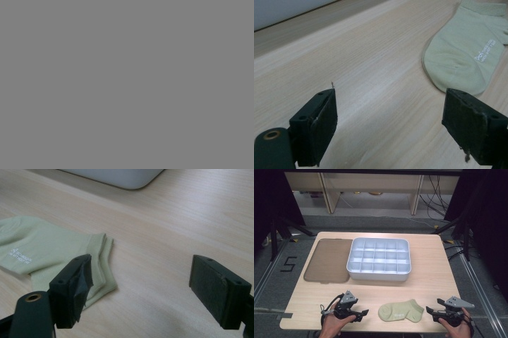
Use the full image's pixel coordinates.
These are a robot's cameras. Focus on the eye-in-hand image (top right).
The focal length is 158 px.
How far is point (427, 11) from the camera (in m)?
0.226
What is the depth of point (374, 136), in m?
0.128
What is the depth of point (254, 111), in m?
0.122
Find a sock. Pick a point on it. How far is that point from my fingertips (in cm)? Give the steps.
Where the fingertips would meet: at (391, 97), depth ≈ 11.4 cm
Sock: at (470, 54), depth ≈ 19.5 cm
Ahead = object depth - fingertip depth = 19.5 - 11.4 = 8.1 cm
Right of the fingertips ≈ 10.6 cm
Down from the fingertips ≈ -4.8 cm
Distance = √(ahead² + right² + down²) = √(8.1² + 10.6² + (-4.8)²) = 14.2 cm
